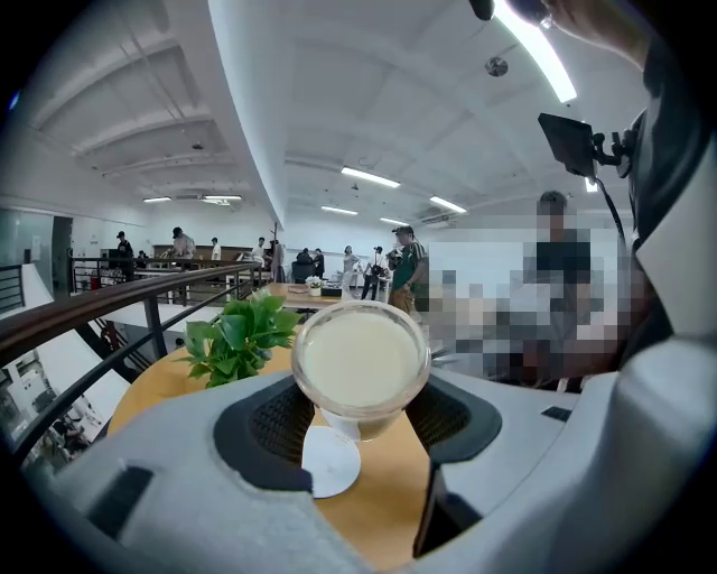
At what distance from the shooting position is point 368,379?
0.200 feet

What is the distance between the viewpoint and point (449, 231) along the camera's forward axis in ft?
17.02

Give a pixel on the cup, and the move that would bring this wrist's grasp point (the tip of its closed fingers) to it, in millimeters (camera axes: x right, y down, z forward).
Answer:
(361, 362), offset (-7, -22, -45)

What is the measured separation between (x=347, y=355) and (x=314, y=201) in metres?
6.37

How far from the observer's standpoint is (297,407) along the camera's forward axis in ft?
0.22

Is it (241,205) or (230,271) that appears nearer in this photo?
(230,271)

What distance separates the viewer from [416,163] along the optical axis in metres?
3.18

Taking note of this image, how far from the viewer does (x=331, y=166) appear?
3561 mm

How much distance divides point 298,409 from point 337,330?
0.04m

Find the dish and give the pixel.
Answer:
[333, 463]

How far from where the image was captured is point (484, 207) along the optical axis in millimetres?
4175

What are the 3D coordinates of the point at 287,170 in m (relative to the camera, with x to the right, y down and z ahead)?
(-1.823, -2.910, 3.668)

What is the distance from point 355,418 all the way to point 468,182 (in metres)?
5.14

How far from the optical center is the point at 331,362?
6.5 centimetres

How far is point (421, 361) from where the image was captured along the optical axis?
0.205ft

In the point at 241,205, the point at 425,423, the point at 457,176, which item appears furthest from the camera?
the point at 241,205

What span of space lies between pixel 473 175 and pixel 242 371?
4.97 meters

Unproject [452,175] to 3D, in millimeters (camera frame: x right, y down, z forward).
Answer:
(2247, -2635, 3363)

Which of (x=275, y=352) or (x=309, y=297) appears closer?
(x=275, y=352)
